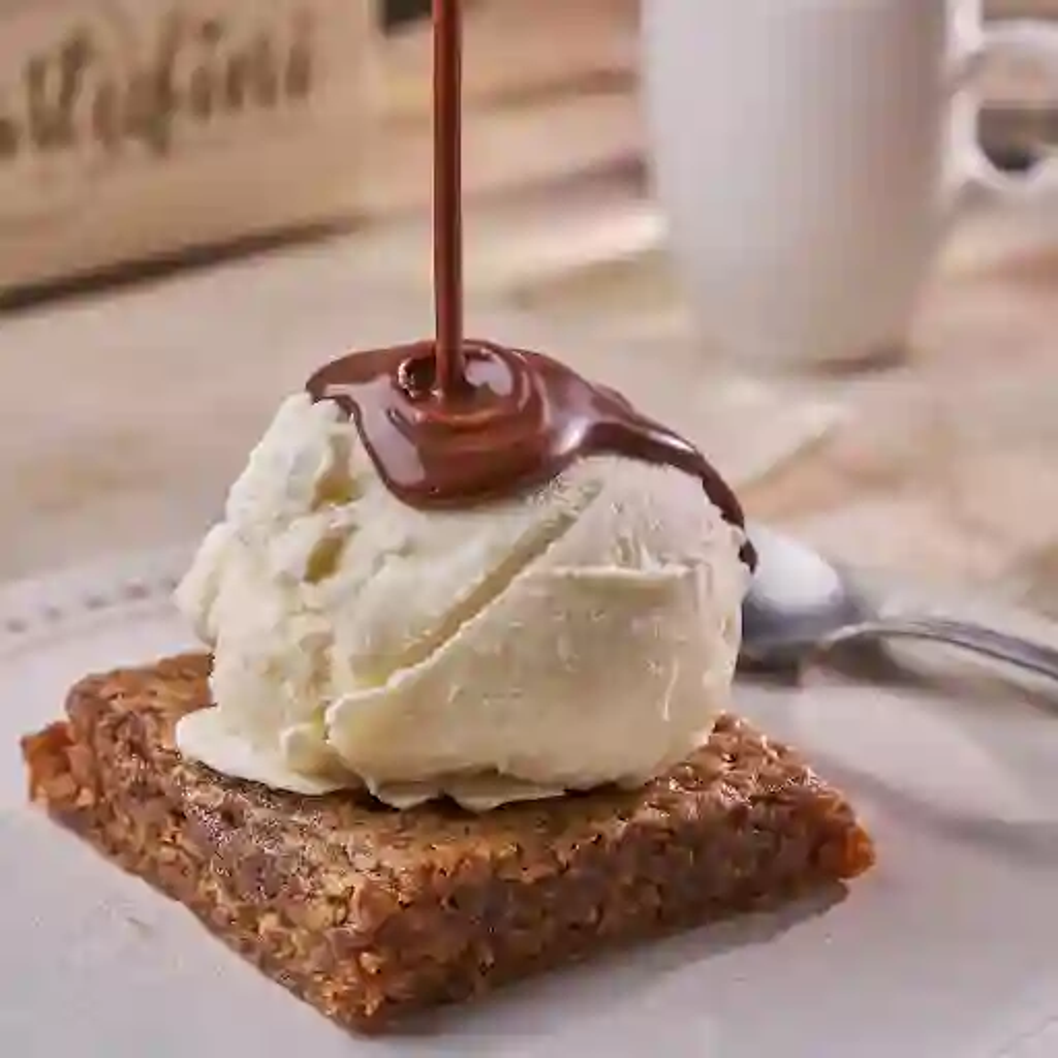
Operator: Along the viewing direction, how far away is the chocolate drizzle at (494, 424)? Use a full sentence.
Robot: The chocolate drizzle at (494, 424) appears at a camera distance of 39.4 cm.
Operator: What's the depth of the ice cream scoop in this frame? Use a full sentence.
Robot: Seen from the camera, the ice cream scoop lies at a depth of 39.1 cm.
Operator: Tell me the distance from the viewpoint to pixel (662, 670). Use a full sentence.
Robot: From where the picture was taken, pixel (662, 670) is about 39.9 cm away.
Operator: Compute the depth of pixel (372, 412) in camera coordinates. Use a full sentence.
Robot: Pixel (372, 412) is at a depth of 39.9 cm.
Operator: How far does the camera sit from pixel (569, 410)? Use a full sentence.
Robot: Pixel (569, 410) sits 40.1 cm from the camera.
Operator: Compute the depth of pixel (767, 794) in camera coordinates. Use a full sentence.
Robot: Pixel (767, 794) has a depth from the camera of 41.1 cm.
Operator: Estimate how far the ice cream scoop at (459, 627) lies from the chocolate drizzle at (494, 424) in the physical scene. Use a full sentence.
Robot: From the chocolate drizzle at (494, 424) to the ice cream scoop at (459, 627) it is 2.4 cm.
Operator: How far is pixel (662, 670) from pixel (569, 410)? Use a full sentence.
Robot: The straight-line distance between pixel (662, 670) and pixel (569, 410) is 3.2 cm.
